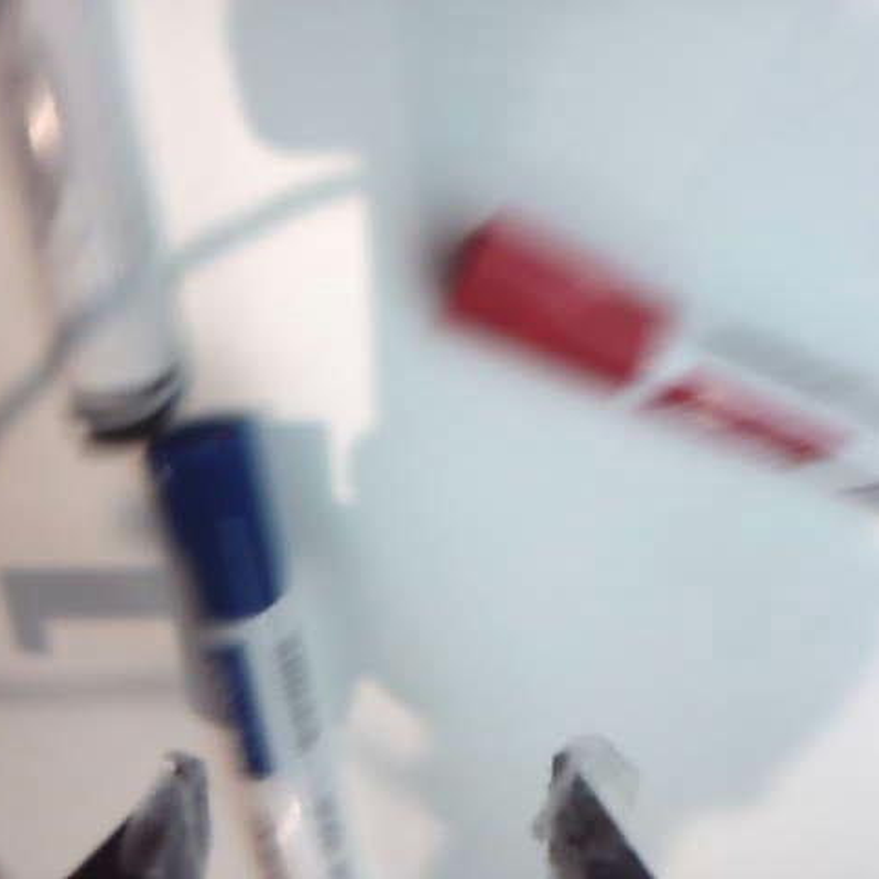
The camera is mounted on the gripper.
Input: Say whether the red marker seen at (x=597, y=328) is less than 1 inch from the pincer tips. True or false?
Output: false
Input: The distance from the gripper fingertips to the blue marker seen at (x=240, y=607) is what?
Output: approx. 2.3 inches
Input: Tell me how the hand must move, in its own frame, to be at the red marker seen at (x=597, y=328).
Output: right: 1.1 inches, up: 1.2 inches and forward: 2.0 inches
